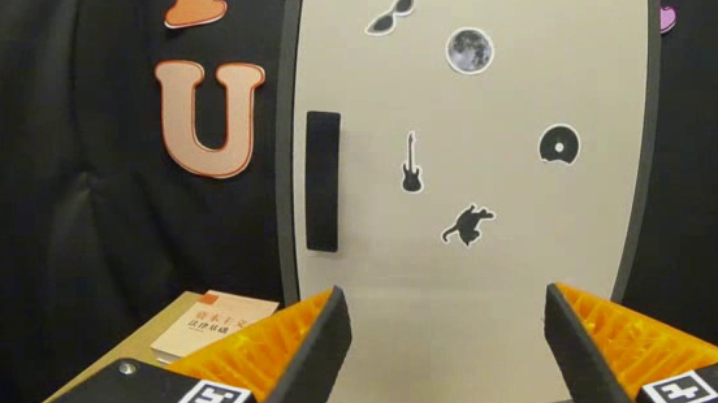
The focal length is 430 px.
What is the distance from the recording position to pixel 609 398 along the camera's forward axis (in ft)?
0.27

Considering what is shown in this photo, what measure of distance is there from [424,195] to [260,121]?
649 millimetres

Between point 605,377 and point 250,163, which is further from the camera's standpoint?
point 250,163

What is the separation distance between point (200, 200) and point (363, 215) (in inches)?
29.86

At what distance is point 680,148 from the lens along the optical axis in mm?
858

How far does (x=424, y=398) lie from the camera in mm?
486

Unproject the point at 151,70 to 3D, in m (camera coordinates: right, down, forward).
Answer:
(-0.546, -0.342, 0.954)

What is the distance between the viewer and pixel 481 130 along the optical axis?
0.36m

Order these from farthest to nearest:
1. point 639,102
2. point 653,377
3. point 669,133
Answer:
1. point 669,133
2. point 639,102
3. point 653,377

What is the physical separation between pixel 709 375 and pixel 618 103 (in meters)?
0.36

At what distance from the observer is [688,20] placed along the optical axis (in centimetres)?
75.0

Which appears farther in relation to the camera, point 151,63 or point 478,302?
point 151,63

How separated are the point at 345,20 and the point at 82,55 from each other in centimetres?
102.2

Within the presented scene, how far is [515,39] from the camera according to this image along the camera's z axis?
33.2cm

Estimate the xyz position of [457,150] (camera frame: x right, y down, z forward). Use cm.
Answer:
(8.7, -5.1, 36.9)

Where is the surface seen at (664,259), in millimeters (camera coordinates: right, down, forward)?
(809, 230, 951)

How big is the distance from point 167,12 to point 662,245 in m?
1.47

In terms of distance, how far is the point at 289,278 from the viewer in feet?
1.40

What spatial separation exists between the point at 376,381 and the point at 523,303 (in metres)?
0.21

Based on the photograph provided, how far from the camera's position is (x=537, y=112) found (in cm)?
35.1

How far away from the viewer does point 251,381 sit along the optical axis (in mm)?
106

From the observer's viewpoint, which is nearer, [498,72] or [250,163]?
[498,72]

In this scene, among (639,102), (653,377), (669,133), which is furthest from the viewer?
(669,133)
